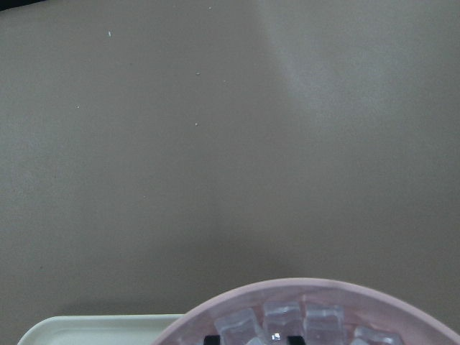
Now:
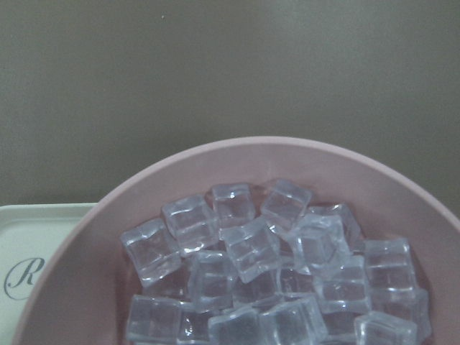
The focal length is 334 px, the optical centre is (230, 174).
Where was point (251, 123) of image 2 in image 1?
[285, 225]
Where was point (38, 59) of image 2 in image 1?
[86, 166]
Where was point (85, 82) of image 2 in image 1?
[128, 187]
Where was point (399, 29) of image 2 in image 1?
[426, 124]
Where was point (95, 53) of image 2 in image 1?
[136, 159]
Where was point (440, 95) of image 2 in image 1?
out of view
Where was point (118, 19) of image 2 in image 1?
[157, 126]
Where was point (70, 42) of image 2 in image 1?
[114, 150]
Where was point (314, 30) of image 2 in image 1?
[341, 129]
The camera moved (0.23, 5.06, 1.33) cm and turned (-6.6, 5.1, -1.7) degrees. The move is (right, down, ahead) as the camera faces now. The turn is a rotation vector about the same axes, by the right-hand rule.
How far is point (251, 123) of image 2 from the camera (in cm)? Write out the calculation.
Same point in image 1: (285, 225)
Lens distortion: small
With the camera's turn undone = (285, 225) rotated by (6.6, -5.1, 1.7) degrees = (253, 187)
Parallax in y = 187 - 123 = 64 px
Pixels from centre = 187 - 174 = 13 px
Depth = (focal length · move down - pixels from centre · move ahead) / parallax = (334 · 5.06 - 13 · 1.33) / 64 = (1690.04 - 17.29) / 64 = 1672.75 / 64 = 26.1 cm
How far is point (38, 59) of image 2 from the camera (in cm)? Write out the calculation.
Same point in image 1: (86, 166)
Lens distortion: small
With the camera's turn undone = (86, 166) rotated by (6.6, -5.1, 1.7) degrees = (48, 121)
Parallax in y = 121 - 59 = 62 px
Pixels from centre = 121 - 174 = -53 px
Depth = (focal length · move down - pixels from centre · move ahead) / parallax = (334 · 5.06 - (-53) · 1.33) / 62 = (1690.04 - (-70.49)) / 62 = 1760.53 / 62 = 28.4 cm
